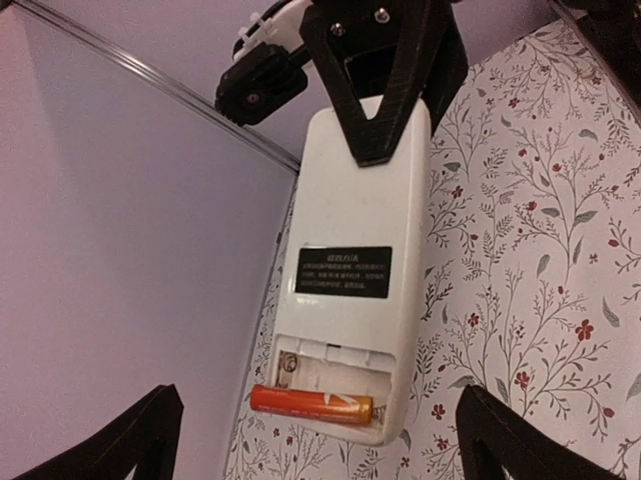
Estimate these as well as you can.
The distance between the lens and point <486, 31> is 502 millimeters.
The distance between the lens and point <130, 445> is 63 millimeters.
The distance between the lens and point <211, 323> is 660 millimeters.
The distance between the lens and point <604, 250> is 243 millimeters.
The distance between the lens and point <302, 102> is 751 millimeters.
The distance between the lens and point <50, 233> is 501 millimeters.
